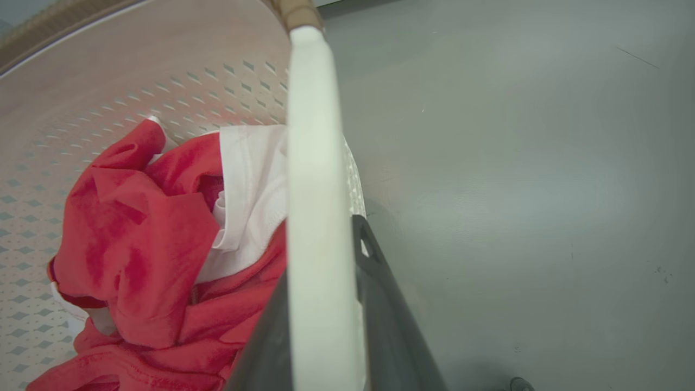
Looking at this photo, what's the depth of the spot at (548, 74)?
approx. 29.6 cm
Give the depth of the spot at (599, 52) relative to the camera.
approx. 29.3 cm
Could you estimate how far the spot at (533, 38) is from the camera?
approx. 31.2 cm
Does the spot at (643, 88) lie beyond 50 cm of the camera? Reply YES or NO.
NO
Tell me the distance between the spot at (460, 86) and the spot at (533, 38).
approx. 12.9 cm
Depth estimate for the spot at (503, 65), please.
approx. 29.5 cm
